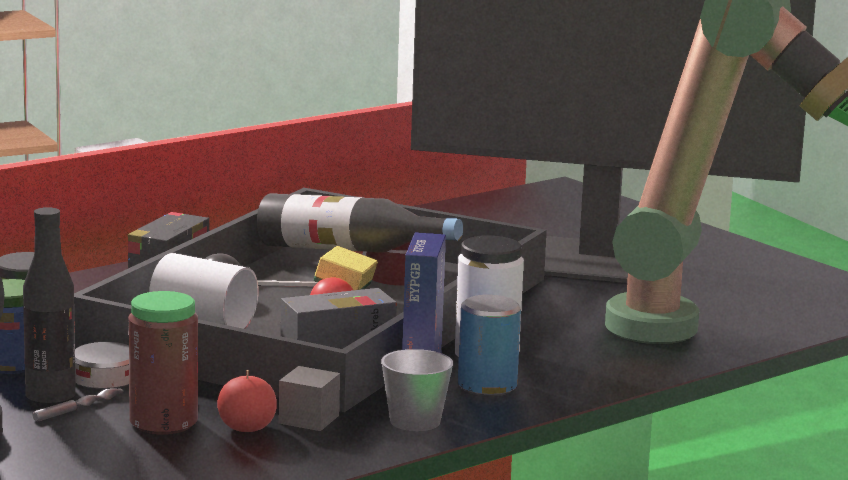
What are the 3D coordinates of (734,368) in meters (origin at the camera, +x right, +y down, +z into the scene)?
(0.401, 0.166, 2.741)

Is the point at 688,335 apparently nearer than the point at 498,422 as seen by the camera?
No

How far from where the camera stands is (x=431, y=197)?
3576 mm

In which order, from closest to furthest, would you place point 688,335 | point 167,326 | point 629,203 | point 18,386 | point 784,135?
point 167,326 → point 18,386 → point 688,335 → point 784,135 → point 629,203

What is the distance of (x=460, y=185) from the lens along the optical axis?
11.847 ft

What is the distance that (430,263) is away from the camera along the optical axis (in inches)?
100.21

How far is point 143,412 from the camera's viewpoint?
245.7cm

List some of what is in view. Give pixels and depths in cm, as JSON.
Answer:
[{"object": "sponge", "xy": [346, 267], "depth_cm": 285.4}]

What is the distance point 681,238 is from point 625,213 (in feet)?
2.077

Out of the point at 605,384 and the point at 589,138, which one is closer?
the point at 605,384

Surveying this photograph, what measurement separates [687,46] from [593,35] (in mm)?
135

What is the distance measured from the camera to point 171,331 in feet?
7.955

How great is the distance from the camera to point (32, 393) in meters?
2.550

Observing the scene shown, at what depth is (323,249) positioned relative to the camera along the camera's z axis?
3.157 metres

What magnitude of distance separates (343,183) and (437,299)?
2.948 ft

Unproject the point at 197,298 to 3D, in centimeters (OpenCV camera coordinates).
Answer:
(-29.2, 7.6, 274.3)

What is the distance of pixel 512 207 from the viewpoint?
134.43 inches

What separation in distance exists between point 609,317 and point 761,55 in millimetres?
411
